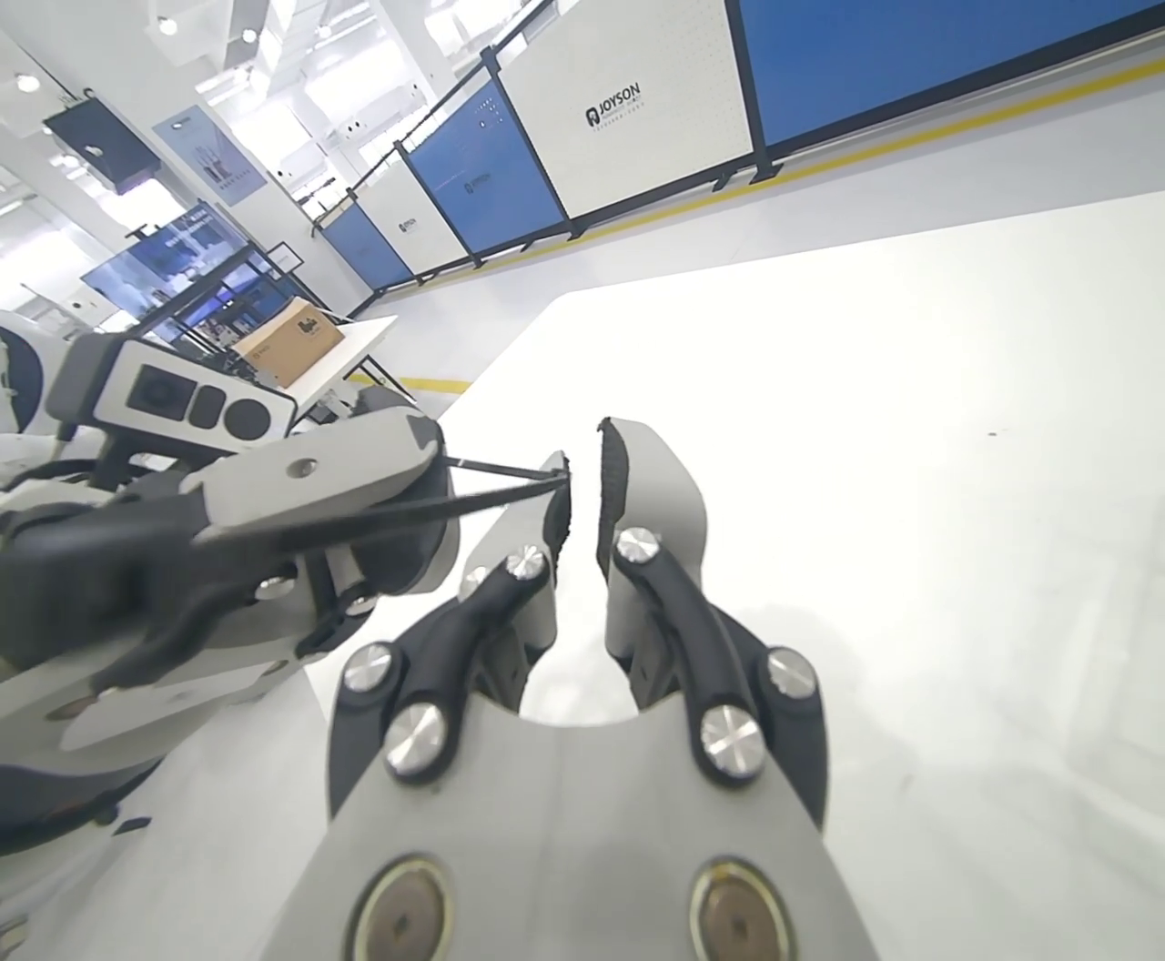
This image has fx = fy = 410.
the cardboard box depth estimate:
141 cm
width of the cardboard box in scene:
29 cm
